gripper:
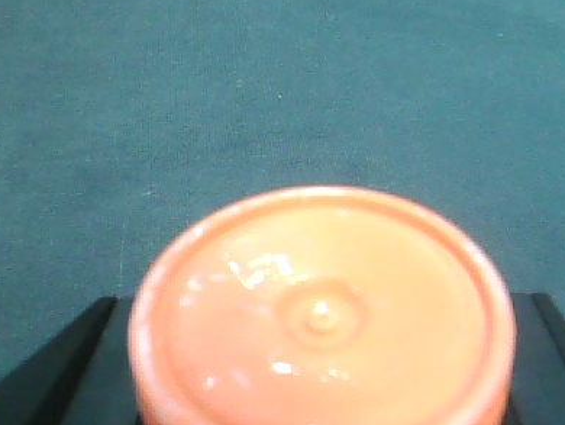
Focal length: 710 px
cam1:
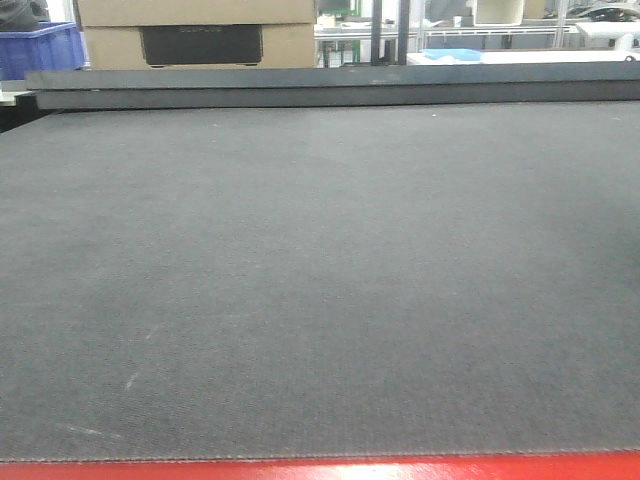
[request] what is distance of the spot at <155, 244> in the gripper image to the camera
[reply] 49 centimeters
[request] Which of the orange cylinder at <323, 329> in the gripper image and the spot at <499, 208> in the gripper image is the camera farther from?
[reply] The spot at <499, 208> in the gripper image
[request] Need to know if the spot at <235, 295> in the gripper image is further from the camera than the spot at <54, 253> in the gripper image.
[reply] No
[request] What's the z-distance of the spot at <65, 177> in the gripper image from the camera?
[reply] 53 centimeters
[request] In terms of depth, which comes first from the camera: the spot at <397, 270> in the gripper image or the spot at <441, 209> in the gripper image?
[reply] The spot at <397, 270> in the gripper image
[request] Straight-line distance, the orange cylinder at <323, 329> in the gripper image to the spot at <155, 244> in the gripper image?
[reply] 41 centimeters
